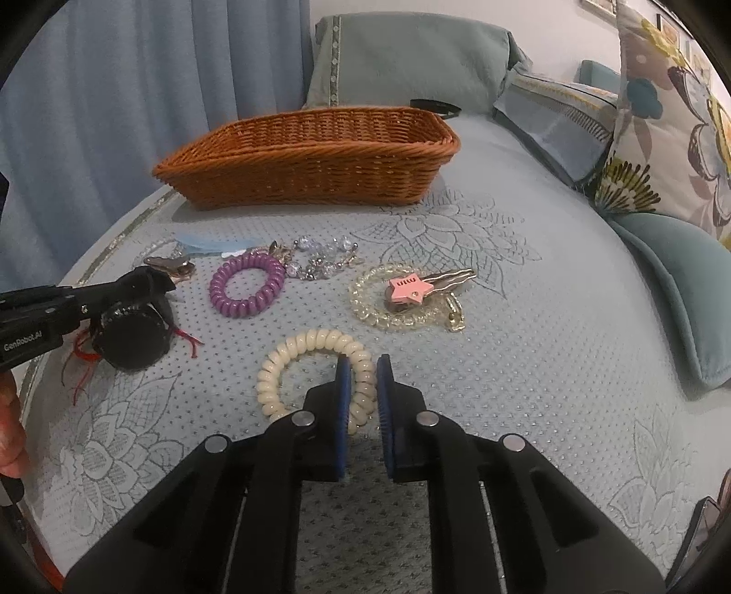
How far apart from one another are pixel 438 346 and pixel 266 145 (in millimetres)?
348

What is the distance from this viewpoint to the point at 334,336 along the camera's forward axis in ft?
0.444

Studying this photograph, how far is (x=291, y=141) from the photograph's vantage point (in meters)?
0.324

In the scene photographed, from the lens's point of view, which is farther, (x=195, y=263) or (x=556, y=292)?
(x=195, y=263)

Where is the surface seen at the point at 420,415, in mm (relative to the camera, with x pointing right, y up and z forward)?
(16, -33, 74)

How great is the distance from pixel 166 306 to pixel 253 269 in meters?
0.067

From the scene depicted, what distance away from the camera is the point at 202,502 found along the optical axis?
4.0 cm

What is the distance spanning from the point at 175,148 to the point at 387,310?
707 millimetres

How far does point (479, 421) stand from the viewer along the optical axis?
0.110 metres

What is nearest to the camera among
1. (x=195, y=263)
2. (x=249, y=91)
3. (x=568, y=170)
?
(x=195, y=263)

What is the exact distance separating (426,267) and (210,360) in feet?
0.468

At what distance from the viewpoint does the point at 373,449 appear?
0.104 m

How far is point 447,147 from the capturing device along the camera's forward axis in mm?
177

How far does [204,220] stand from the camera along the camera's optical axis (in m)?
0.240

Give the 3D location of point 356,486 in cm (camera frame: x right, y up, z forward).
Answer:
(-0.3, -7.5, 9.3)

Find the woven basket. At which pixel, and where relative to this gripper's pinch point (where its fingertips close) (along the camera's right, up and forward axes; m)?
[311,158], offset (-0.040, 0.137, 0.055)

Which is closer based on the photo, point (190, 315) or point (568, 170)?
point (190, 315)

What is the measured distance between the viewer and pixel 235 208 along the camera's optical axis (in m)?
0.248
